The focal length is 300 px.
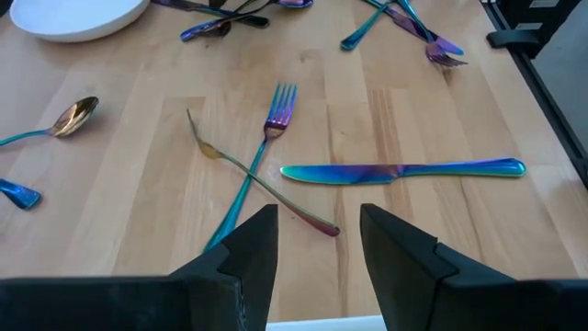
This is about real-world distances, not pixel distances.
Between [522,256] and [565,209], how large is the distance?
67 mm

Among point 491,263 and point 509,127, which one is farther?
point 509,127

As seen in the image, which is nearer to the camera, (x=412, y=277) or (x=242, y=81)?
(x=412, y=277)

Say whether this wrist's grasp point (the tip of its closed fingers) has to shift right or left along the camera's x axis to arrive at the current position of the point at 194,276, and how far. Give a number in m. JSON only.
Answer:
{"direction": "left", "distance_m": 0.030}

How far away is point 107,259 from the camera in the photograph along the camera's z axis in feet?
0.817

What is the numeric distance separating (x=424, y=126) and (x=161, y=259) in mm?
283

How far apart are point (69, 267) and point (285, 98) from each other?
256 mm

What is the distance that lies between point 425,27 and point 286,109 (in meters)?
0.238

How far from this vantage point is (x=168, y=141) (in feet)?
1.031

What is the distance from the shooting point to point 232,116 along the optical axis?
0.329 m

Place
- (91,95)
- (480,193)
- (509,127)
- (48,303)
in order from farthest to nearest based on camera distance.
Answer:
(91,95) > (509,127) > (480,193) > (48,303)

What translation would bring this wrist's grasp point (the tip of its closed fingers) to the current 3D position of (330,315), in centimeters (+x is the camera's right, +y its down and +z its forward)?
(1.5, 9.1, 11.1)

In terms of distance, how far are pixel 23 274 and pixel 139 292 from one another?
0.305 meters

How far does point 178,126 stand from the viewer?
0.325 m

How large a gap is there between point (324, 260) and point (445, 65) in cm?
28.0

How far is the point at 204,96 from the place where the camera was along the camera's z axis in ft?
1.140

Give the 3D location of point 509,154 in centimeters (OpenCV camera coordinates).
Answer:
(20.9, -1.3, 28.9)

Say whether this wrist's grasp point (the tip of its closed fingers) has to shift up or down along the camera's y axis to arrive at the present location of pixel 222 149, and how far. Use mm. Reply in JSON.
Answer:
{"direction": "up", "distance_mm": 38}

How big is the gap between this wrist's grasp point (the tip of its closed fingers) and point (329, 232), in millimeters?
149

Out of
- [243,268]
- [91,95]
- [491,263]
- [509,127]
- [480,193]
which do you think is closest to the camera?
[243,268]

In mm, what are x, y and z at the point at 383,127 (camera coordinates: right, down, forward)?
(91, -43, 313)

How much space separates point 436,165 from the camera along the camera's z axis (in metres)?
0.283

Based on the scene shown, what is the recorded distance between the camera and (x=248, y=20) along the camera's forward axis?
16.50 inches

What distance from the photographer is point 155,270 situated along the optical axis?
0.243 meters

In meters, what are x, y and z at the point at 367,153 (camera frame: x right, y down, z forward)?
(0.071, -0.015, 0.296)

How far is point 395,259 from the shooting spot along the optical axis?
0.256ft

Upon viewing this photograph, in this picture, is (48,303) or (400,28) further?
(400,28)
